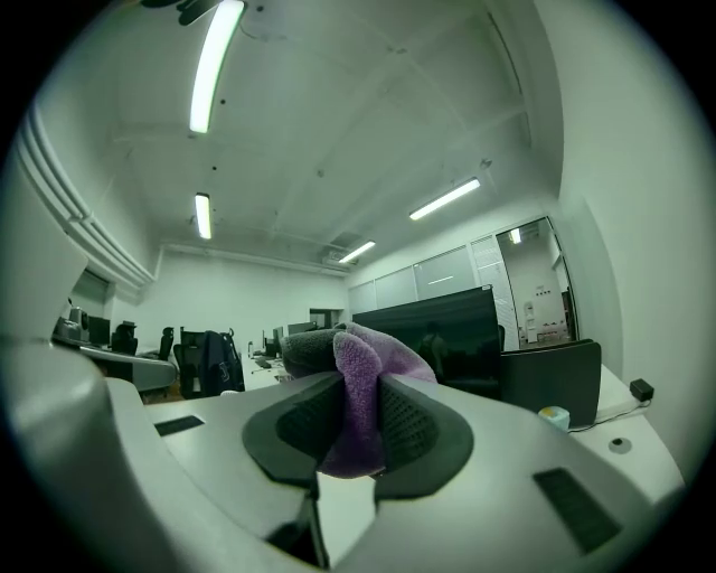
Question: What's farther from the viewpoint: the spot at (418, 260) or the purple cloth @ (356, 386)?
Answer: the spot at (418, 260)

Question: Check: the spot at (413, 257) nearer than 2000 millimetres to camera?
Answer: no

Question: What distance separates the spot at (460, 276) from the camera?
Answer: 307.2 centimetres

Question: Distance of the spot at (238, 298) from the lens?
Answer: 358.5 centimetres

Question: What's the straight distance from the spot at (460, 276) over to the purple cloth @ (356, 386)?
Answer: 354.2 centimetres

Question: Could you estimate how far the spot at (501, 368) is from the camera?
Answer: 41.9 centimetres

